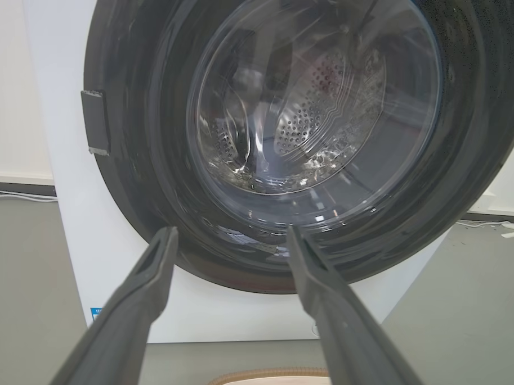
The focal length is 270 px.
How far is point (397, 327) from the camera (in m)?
0.628
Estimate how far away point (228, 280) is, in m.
0.387
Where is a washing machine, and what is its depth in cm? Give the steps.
Position in the image: (253, 117)
Edges: (53, 171), (497, 171)
Size in pixels = 497 - 53 = 444 px
True size ~ 53.0 cm
Depth = focal length * true size / size in pixels = 270 * 53.0 / 444 = 32.2 cm
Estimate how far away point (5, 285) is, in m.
0.610
